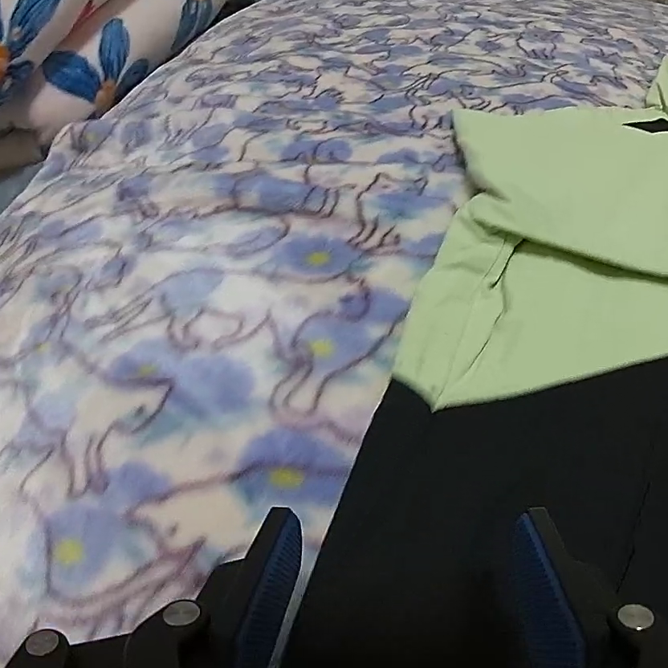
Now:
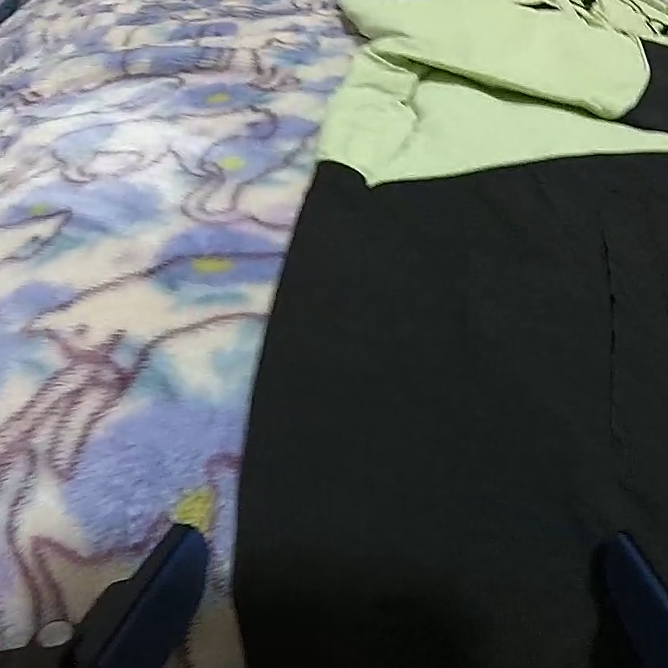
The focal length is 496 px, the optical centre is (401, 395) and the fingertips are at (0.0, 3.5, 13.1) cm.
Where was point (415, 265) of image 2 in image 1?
[456, 510]
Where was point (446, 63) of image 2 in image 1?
[539, 236]
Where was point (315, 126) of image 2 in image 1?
[404, 308]
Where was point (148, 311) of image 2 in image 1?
[227, 521]
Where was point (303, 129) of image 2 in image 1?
[393, 311]
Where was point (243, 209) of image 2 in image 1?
[323, 412]
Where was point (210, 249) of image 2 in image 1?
[287, 457]
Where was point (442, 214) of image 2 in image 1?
[497, 448]
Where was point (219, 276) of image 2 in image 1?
[290, 492]
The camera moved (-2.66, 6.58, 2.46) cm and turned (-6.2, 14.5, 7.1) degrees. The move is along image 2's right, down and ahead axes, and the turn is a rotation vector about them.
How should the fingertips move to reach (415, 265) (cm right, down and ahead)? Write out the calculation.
Same point in image 1: (456, 510)
Lens distortion: small
Without the rotation = (456, 510) rotated by (6.2, -14.5, -7.1) degrees = (340, 455)
Parallax in y = 455 - 265 = 190 px
Pixels from centre = 455 - 395 = 60 px
Depth = (focal length * move down - pixels from centre * move ahead) / parallax = (496 * 6.58 - 60 * 2.46) / 190 = (3263.68 - 147.6) / 190 = 3116.08 / 190 = 16.4 cm
Right of the camera = (x - centre x) * depth / focal length = (415 - 401) * 16.4 / 496 = 0.5 cm
Down from the camera = (y - centre y) * depth / focal length = (265 - 395) * 16.4 / 496 = -4.3 cm
From the fingertips = (right, down, depth) - fingertips = (0.5, -4.3, 16.4) - (0.0, 3.5, 13.1) = (0.5, -7.8, 3.3) cm
If I closed now, would that point be between the fingertips? no
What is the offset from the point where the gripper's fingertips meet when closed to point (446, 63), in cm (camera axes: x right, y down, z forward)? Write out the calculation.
Same point in image 1: (539, 236)
Lens distortion: too large to triangulate
Estimated depth: about 23.9 cm
Right of the camera: about 2.6 cm
Down from the camera: about -19.2 cm
From the fingertips = (right, down, depth) - fingertips = (2.6, -19.2, 23.9) - (0.0, 3.5, 13.1) = (2.6, -22.7, 10.8) cm
If I closed now, would that point be between the fingertips? no
